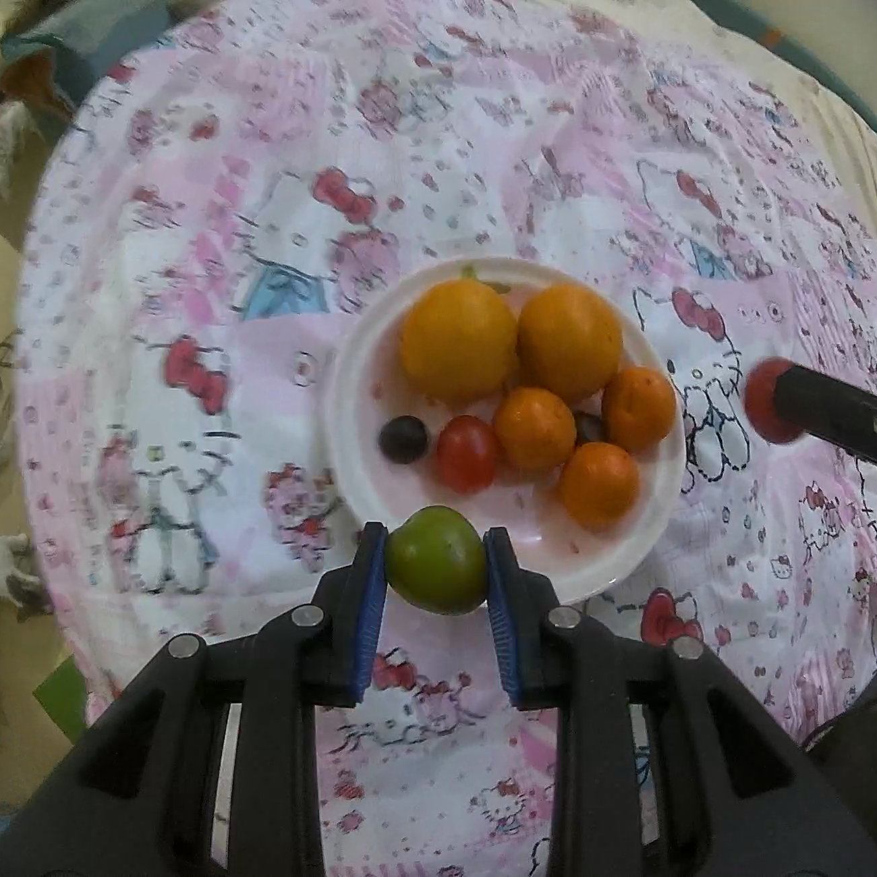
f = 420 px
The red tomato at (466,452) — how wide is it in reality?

3.0 cm

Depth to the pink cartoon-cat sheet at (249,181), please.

24.6 cm

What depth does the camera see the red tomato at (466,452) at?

19.5 cm

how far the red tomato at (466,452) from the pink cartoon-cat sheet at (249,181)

25.4 cm

